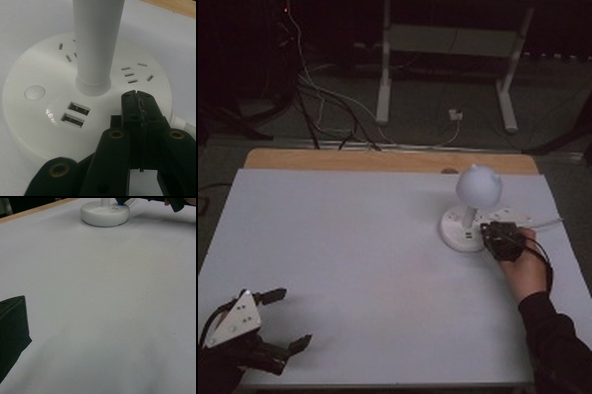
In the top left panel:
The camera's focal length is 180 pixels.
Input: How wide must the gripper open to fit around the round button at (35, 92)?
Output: 13 mm
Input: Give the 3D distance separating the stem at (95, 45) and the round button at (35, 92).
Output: 63 mm
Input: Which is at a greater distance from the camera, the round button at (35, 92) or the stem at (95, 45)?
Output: the round button
